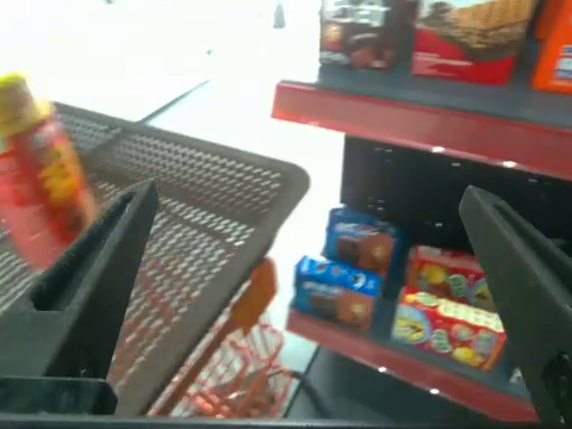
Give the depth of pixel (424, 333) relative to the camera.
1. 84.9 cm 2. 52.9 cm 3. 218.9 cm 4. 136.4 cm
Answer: 2
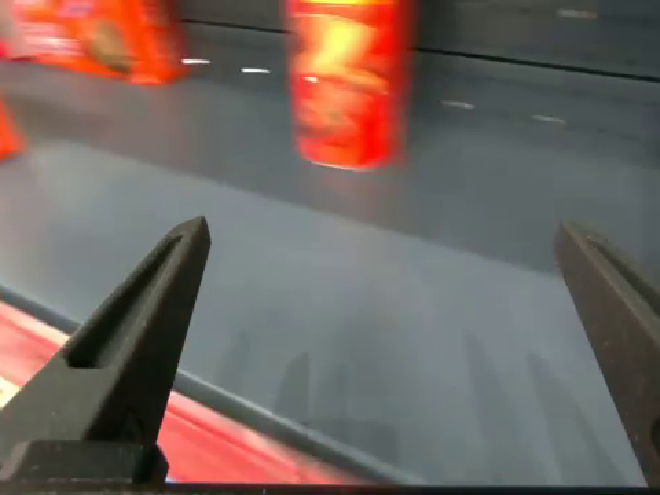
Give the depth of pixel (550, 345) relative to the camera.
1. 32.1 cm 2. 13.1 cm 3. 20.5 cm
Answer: 3
